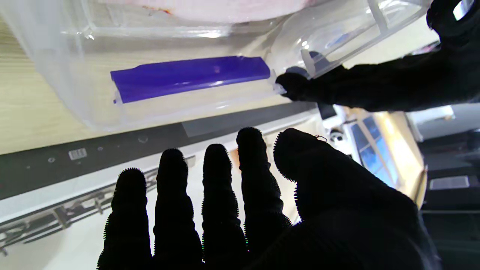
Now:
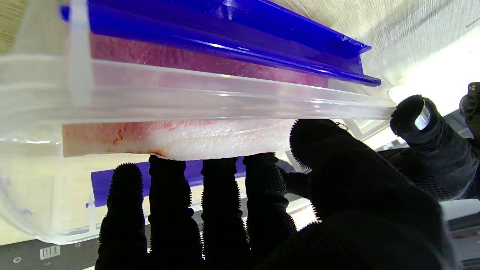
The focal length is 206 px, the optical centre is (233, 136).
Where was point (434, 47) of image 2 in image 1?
out of view
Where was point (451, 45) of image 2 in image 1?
out of view
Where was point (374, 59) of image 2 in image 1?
out of view
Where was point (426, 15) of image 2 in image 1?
out of view
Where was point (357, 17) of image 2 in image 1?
out of view
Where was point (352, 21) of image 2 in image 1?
out of view
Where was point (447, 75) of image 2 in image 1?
out of view
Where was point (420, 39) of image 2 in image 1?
out of view
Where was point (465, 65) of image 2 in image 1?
out of view
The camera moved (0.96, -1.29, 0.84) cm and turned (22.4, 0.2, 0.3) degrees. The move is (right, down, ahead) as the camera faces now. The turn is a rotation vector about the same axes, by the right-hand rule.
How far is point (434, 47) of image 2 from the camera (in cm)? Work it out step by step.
In image 1: out of view, so can't triangulate
Estimated depth ≈ 21.5 cm
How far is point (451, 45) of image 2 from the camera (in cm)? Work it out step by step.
In image 1: out of view, so can't triangulate
Estimated depth ≈ 22.6 cm
